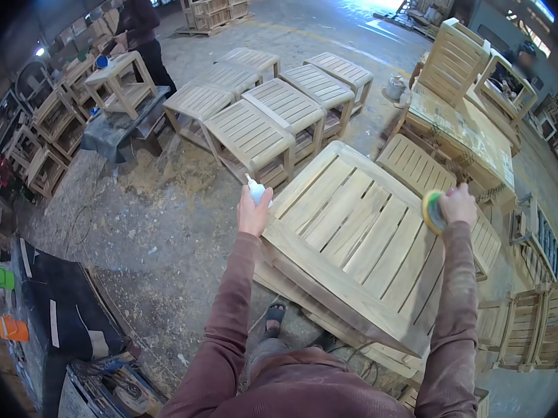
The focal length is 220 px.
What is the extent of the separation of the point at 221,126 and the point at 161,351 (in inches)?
59.95

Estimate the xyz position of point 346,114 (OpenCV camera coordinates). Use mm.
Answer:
(498, -712, 1437)

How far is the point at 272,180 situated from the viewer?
1392 mm

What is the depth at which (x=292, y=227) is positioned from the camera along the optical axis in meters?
0.420

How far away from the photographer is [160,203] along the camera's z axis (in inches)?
57.51

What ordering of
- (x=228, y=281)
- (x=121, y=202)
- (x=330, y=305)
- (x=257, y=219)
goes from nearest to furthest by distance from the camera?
(x=228, y=281), (x=257, y=219), (x=330, y=305), (x=121, y=202)

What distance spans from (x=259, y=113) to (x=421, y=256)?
43.27 inches

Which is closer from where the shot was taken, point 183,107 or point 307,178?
point 307,178

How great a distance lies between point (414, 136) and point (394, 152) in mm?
839

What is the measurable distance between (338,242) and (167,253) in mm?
1308

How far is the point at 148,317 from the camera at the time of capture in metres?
1.162

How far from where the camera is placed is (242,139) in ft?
3.566

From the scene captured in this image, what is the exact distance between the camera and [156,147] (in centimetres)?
163.8

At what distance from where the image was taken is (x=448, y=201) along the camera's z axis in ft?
1.110

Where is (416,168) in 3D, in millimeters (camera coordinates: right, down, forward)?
(763, -229, 1001)

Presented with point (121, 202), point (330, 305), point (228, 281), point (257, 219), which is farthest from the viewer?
point (121, 202)

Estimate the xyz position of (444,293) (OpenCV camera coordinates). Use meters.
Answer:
(0.277, 0.143, 0.261)

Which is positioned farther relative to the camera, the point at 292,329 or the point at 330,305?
the point at 292,329

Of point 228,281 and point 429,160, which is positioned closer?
point 228,281

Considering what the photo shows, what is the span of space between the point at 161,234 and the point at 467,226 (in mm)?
1622

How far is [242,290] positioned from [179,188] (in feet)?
4.538

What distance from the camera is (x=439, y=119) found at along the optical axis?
866 millimetres

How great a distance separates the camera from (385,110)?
1.745 meters
